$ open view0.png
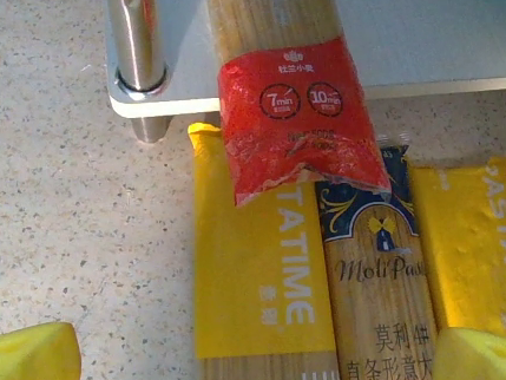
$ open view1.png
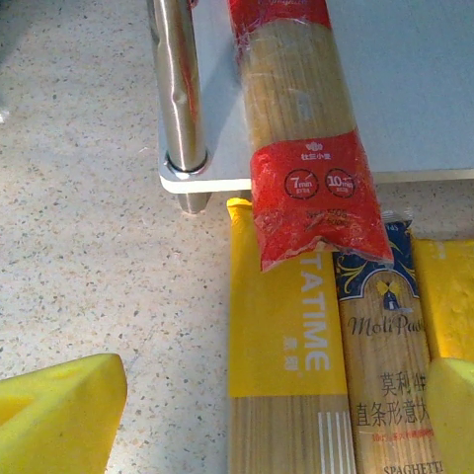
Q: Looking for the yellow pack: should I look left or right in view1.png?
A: Right.
